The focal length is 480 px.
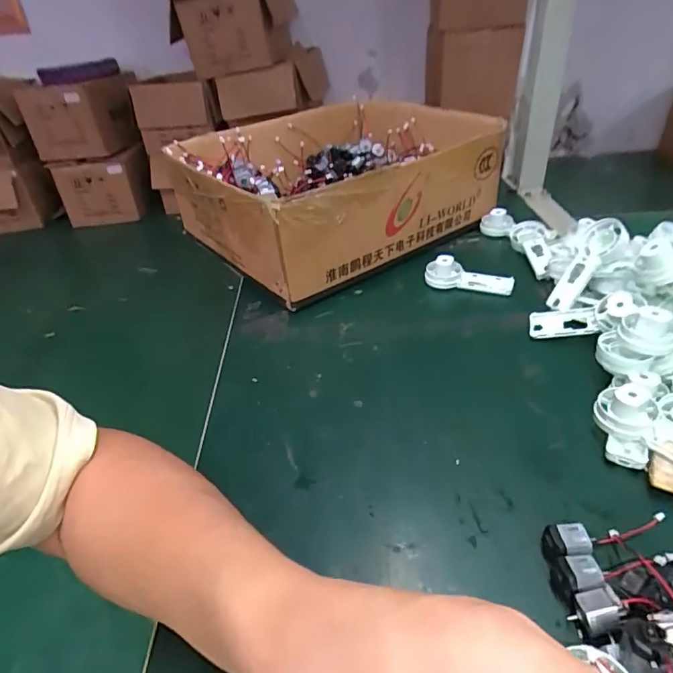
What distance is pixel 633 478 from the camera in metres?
0.318

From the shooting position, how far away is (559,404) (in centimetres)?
37.9

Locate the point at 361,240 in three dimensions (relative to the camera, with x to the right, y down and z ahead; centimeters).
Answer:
(2.7, -10.4, 51.6)

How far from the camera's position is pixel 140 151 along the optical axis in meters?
2.553

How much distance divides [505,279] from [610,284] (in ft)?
0.363

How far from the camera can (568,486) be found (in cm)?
31.8

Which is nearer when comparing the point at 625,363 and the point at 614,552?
the point at 614,552

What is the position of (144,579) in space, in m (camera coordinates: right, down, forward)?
(-0.090, 0.114, 0.223)

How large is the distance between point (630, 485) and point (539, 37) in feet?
1.952

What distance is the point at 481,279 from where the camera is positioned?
0.534 m

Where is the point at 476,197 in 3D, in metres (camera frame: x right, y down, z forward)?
(0.181, -0.180, 0.616)

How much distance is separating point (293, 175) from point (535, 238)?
0.357m

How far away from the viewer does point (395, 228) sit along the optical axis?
0.548 m

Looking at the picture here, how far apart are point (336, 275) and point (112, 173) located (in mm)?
2524

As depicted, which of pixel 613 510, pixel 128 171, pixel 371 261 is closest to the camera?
pixel 613 510

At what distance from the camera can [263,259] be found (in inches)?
19.83

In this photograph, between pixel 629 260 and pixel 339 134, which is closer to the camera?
pixel 629 260

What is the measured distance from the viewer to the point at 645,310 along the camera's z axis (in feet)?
1.177

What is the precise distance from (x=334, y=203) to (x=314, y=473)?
0.845 feet

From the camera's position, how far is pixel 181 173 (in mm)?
562

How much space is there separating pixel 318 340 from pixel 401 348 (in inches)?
3.25

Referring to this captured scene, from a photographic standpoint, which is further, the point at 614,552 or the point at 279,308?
the point at 279,308

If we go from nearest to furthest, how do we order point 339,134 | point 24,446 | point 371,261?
1. point 24,446
2. point 371,261
3. point 339,134
